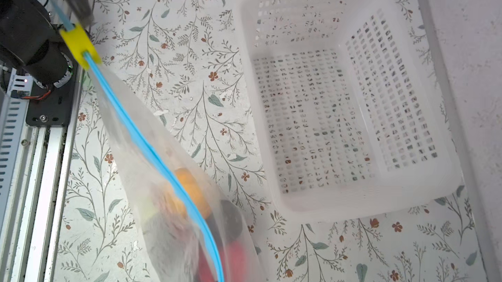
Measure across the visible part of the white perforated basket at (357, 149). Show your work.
Real span: about 26.5 cm
Edges: (253, 115), (425, 77)
Span in pixels = sqrt((425 - 253)^2 + (115 - 77)^2) = 176 px
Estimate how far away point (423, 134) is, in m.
0.346
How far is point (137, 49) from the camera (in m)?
0.456
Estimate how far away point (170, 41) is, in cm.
46.4
